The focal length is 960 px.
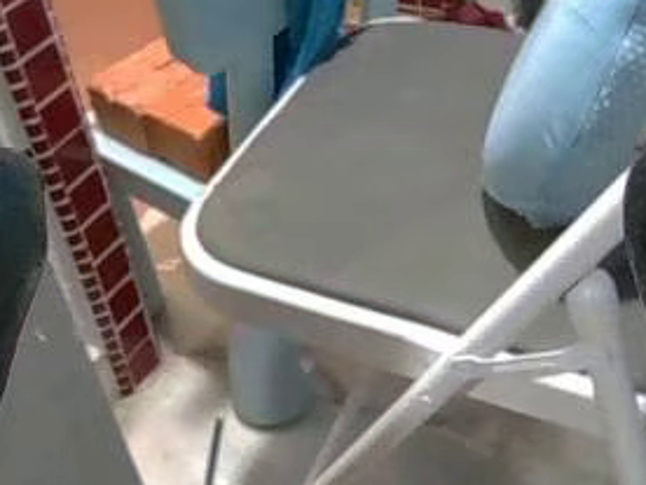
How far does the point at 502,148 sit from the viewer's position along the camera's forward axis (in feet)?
2.00

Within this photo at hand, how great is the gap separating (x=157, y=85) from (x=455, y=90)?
35.2 cm

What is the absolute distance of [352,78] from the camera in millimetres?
827

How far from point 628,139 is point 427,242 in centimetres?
17.2

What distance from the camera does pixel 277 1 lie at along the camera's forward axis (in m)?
0.82

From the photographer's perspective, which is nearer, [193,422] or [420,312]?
[420,312]

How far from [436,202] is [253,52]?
0.24 meters

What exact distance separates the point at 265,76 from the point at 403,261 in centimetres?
28.9

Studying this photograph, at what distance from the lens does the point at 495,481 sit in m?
0.99

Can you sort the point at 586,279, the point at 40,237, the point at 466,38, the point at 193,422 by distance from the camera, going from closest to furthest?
the point at 40,237 < the point at 586,279 < the point at 466,38 < the point at 193,422

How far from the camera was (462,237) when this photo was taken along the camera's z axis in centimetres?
66.0

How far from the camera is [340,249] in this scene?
66.9 centimetres

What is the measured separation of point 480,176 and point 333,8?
0.24m

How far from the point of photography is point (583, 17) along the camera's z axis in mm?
519

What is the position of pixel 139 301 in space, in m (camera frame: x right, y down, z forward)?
(-0.216, 0.068, 1.122)

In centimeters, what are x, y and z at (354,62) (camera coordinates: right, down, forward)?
(2.8, -16.2, 84.5)

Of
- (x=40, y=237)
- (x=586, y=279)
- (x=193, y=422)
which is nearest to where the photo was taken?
(x=40, y=237)

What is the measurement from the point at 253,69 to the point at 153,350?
0.46 metres

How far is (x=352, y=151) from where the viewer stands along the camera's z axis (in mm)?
757

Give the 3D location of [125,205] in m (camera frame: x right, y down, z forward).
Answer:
(-0.221, -0.042, 1.056)

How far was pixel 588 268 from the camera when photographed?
49.9 centimetres

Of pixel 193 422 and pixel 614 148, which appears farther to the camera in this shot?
pixel 193 422

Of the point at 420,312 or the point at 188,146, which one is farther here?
the point at 188,146
